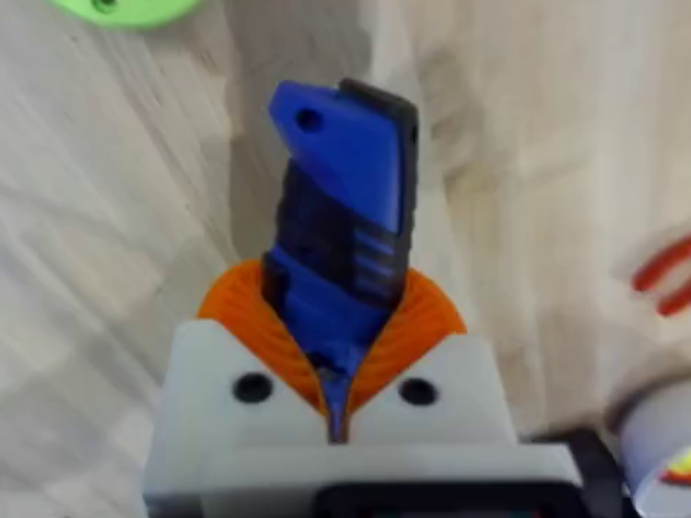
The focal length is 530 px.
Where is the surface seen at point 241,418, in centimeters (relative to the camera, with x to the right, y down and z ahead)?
(-2.6, 3.9, 13.0)

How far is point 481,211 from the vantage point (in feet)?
1.091

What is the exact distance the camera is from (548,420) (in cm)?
49.9

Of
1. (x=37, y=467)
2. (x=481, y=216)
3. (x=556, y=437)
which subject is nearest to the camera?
(x=481, y=216)

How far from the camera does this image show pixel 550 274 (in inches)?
14.97

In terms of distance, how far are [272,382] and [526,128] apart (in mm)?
229

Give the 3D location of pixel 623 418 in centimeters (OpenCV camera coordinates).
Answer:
(26.7, 15.4, 52.4)

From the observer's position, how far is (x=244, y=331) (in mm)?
161

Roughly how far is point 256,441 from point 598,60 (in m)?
0.271

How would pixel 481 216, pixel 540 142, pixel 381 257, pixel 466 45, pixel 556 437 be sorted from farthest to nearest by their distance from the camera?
pixel 556 437
pixel 481 216
pixel 540 142
pixel 466 45
pixel 381 257

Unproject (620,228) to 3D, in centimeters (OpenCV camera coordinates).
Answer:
(18.6, -2.1, 36.7)

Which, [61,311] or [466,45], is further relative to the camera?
[61,311]

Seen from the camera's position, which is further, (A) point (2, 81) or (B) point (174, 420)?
(A) point (2, 81)

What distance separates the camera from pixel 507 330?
0.407 m

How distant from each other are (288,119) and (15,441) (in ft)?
1.166

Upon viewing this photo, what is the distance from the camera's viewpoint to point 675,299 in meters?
0.413

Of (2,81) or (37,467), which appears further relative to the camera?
(37,467)

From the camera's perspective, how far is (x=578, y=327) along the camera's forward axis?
16.64 inches

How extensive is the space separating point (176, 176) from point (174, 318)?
10.2 cm

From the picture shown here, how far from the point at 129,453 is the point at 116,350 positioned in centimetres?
11.6

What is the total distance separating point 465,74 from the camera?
0.276 meters

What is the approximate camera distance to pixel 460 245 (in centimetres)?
34.6

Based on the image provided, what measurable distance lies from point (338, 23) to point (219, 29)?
0.055m
